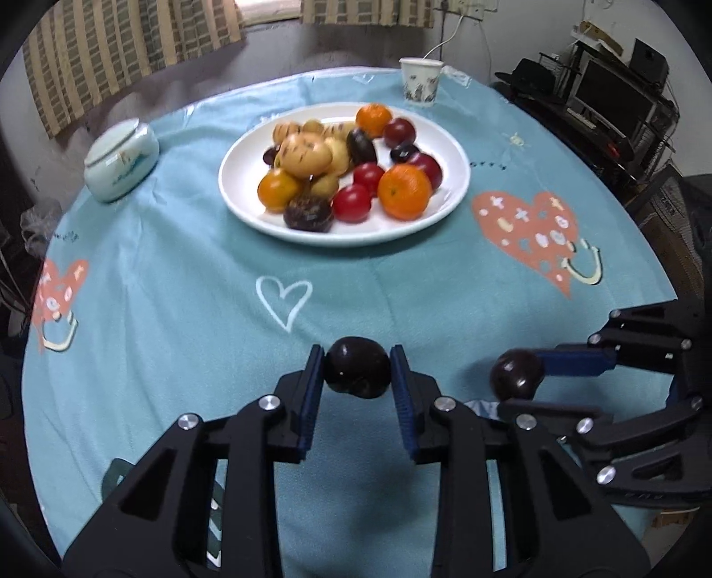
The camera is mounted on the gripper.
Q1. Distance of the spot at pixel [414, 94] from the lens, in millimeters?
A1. 365 millimeters

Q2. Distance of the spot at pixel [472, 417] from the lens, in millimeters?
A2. 69 millimeters

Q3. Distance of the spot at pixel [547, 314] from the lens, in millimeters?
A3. 193 millimeters

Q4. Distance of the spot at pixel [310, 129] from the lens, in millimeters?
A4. 292 millimeters

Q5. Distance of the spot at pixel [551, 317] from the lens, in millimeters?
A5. 191 millimeters

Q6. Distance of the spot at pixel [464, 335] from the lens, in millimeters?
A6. 185 millimeters

